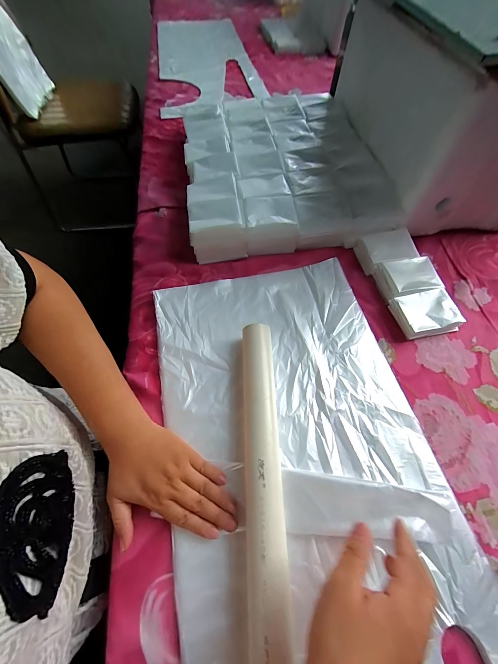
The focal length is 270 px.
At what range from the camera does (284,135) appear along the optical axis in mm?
568

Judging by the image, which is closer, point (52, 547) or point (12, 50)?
point (52, 547)

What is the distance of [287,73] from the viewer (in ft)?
2.795

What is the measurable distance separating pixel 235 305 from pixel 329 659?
365 millimetres

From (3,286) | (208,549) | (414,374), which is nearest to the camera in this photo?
(3,286)

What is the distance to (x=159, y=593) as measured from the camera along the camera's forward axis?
26.8 centimetres

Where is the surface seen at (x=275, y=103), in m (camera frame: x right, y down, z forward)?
(0.061, -0.526, 0.627)

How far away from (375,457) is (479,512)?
0.395 feet

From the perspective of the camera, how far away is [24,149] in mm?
1131

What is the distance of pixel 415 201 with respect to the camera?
0.436m

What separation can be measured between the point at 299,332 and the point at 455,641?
34.6cm

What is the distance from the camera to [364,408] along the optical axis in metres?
0.352

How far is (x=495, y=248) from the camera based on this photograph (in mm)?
500

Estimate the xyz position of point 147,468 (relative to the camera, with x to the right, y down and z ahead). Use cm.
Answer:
(-10.8, 14.6, 29.1)

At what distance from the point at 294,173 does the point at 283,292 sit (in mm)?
240

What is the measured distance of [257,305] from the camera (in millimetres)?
431

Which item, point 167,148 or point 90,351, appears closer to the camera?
point 90,351

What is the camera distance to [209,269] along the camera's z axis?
0.467 metres

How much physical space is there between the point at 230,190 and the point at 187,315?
237 mm

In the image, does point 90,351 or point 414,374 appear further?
point 414,374

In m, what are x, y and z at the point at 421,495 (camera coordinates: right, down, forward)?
(0.181, 0.172, 0.287)

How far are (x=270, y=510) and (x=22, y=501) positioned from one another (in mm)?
204

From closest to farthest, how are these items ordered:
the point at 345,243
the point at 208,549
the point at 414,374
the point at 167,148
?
the point at 208,549
the point at 414,374
the point at 345,243
the point at 167,148
